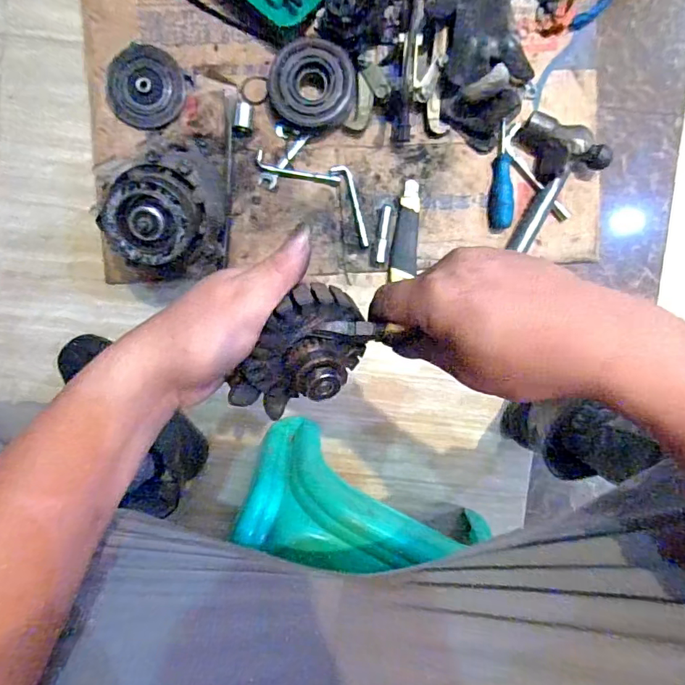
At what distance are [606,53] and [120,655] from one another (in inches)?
35.67

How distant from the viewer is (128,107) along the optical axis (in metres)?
0.67

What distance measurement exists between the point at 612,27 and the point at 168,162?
2.158ft

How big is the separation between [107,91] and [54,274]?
0.27 metres

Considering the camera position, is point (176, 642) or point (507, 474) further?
point (507, 474)

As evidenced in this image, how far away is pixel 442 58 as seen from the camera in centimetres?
65.1

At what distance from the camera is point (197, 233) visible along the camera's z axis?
550mm

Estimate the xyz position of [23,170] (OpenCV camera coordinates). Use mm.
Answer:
(-450, -243, 686)

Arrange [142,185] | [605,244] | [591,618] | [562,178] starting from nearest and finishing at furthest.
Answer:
1. [591,618]
2. [142,185]
3. [562,178]
4. [605,244]

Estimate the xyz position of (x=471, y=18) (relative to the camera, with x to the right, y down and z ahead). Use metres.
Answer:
(0.170, -0.426, 0.640)

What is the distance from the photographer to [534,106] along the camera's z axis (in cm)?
68.3

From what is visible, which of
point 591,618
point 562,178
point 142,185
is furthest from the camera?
point 562,178

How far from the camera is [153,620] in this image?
1.018 feet

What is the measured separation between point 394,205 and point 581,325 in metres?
0.49

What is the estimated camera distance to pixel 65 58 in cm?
68.8

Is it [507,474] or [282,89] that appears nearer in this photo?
[282,89]

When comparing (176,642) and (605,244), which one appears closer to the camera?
(176,642)

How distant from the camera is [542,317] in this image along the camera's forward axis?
0.746 ft

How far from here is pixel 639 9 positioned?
27.17 inches

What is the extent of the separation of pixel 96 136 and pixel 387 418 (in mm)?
571

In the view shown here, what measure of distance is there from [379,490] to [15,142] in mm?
718

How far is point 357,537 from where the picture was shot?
1.621ft

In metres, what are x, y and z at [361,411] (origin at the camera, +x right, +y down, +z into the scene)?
(0.028, 0.104, 0.728)
